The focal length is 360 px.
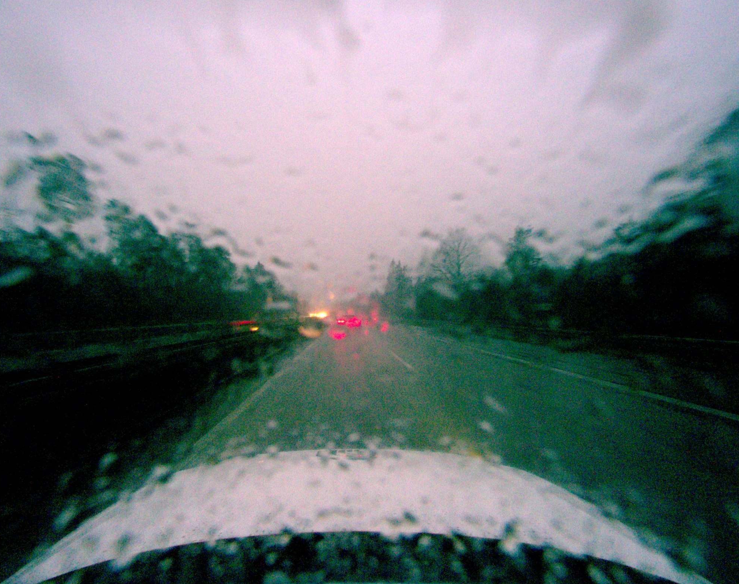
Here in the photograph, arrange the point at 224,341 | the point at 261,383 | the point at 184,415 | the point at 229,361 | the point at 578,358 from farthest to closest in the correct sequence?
the point at 578,358, the point at 224,341, the point at 229,361, the point at 261,383, the point at 184,415

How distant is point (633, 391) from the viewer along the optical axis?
7364 mm

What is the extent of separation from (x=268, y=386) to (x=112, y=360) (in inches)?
116

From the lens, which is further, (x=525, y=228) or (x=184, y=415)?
(x=525, y=228)

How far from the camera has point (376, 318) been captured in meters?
52.4

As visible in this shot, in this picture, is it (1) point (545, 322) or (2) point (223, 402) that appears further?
(1) point (545, 322)

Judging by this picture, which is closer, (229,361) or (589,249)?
(229,361)

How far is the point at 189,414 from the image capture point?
5.44m

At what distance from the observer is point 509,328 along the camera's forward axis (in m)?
19.6

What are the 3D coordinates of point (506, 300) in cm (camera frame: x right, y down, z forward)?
(712, 48, 1970)

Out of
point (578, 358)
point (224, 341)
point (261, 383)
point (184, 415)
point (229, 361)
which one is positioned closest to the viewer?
point (184, 415)

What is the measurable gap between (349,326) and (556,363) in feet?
41.4

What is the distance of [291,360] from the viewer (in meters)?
11.7

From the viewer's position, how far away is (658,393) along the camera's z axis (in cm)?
696

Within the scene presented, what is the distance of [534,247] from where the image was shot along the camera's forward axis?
63.5ft

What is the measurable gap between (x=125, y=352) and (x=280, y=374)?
381 cm

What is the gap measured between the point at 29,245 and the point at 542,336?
146ft

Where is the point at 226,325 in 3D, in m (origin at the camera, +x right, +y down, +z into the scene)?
(-4.57, 1.05, 11.05)

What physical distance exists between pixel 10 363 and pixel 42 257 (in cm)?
4136

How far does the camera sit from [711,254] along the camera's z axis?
89.3 ft

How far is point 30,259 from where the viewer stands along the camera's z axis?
3363 cm

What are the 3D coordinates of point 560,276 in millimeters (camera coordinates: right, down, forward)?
(9477, -738, 19007)

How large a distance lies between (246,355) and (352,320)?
15.5 metres
